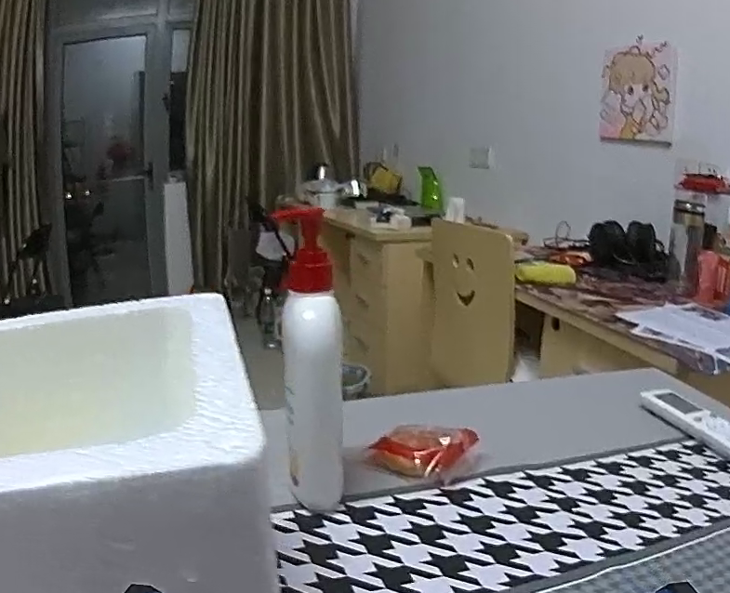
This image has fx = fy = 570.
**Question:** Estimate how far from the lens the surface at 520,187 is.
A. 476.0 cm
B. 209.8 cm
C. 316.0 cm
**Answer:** B

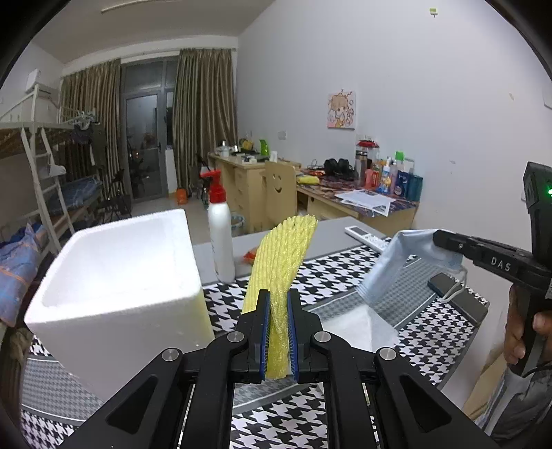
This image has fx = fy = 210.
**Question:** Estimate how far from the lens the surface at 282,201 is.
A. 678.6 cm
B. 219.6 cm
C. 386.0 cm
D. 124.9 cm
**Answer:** D

